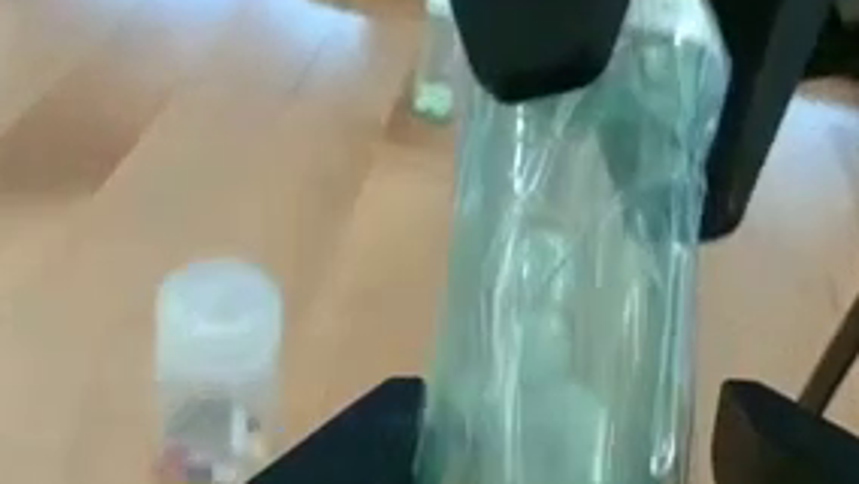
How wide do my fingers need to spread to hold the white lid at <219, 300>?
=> 31mm.
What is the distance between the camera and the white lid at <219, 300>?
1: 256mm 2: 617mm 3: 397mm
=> 1
